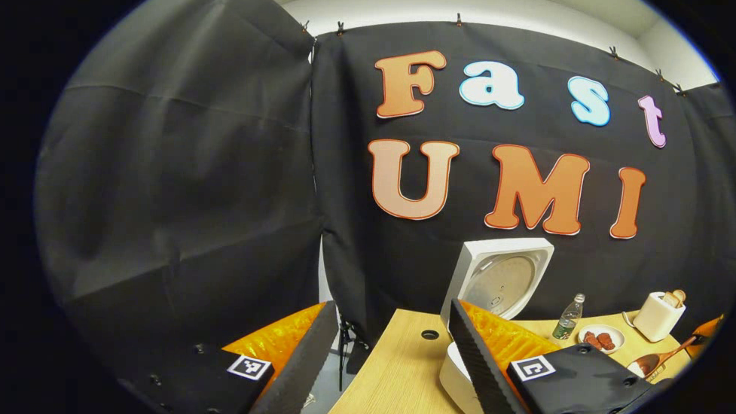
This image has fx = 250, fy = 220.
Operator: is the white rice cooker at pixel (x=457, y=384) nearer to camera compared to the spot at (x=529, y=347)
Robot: Nope.
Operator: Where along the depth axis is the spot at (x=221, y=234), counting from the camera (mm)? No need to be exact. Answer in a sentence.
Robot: The z-distance from the camera to the spot at (x=221, y=234) is 545 mm.
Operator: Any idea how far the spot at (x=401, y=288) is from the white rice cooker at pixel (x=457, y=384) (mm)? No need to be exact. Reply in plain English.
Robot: Straight-line distance, the spot at (x=401, y=288) to the white rice cooker at pixel (x=457, y=384): 624 mm.
